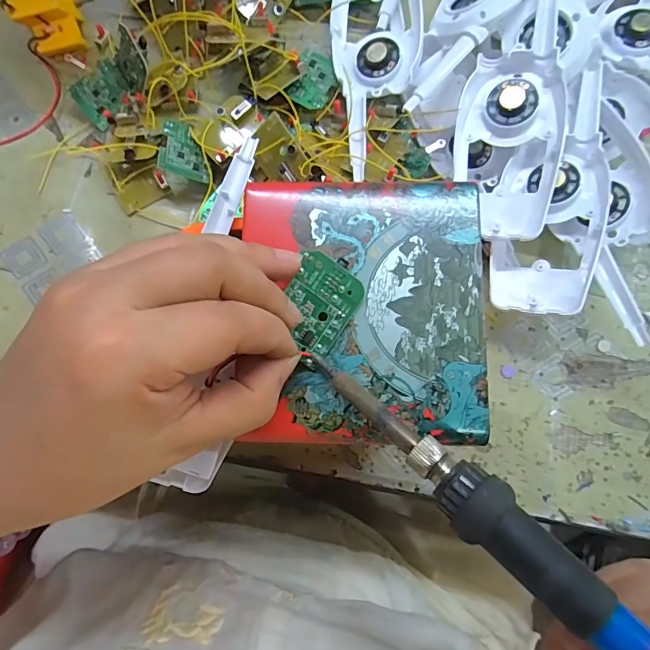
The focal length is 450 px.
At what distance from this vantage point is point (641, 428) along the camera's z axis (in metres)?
0.267

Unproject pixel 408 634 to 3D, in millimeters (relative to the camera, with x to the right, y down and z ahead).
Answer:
(50, 188, 271)

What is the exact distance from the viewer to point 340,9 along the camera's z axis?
11.96 inches

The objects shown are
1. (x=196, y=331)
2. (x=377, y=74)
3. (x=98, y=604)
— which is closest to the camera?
(x=196, y=331)

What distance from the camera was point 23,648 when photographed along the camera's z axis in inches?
8.62

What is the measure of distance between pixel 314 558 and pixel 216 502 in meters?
0.089

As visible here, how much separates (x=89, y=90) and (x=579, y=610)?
1.254 ft

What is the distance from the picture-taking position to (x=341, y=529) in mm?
345

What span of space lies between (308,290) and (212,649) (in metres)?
0.176

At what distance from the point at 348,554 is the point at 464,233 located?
9.63 inches

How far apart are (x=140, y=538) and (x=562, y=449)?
11.58 inches

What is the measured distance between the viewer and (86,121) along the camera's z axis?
31.9 cm

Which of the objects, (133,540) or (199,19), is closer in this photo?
(199,19)

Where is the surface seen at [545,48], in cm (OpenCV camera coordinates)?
(12.8, -16.0, 25.9)

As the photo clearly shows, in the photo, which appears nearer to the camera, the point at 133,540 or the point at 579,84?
the point at 579,84

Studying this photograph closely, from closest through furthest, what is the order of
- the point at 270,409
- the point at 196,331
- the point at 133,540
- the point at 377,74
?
1. the point at 196,331
2. the point at 270,409
3. the point at 377,74
4. the point at 133,540

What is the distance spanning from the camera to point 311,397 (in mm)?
188

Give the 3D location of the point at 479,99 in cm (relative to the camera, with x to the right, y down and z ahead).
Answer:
(9.6, -13.9, 27.6)

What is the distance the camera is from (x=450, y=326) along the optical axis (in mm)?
190

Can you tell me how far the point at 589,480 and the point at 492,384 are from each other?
0.076m

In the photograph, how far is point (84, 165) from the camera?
313 mm

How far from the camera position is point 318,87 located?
0.301 m

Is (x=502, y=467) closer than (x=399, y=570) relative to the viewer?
Yes
